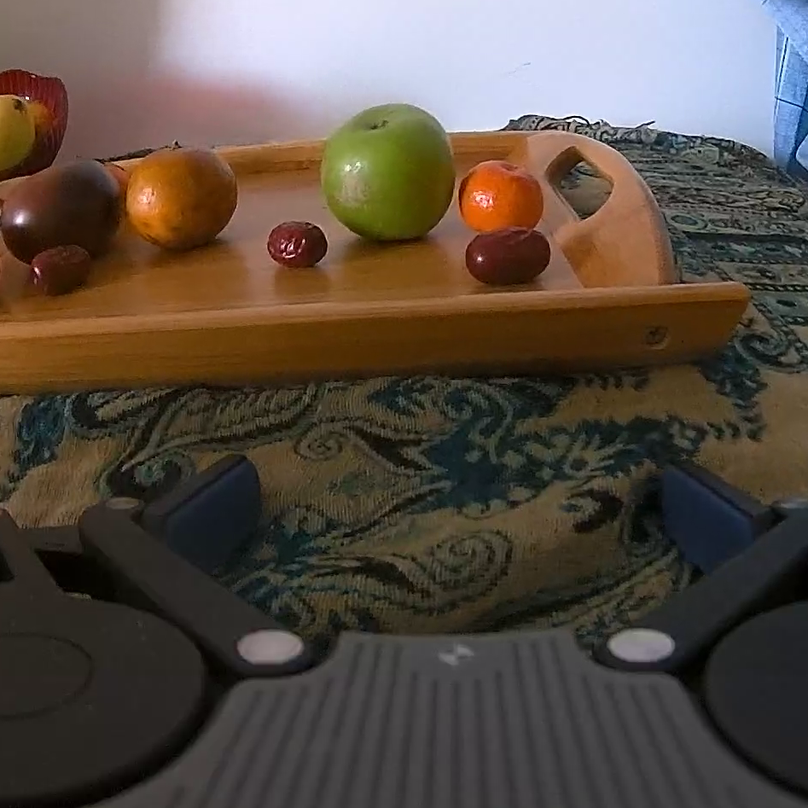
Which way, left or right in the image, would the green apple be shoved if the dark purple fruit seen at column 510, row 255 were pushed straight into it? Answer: left
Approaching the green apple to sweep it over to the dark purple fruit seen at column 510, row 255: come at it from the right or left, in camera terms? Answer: left
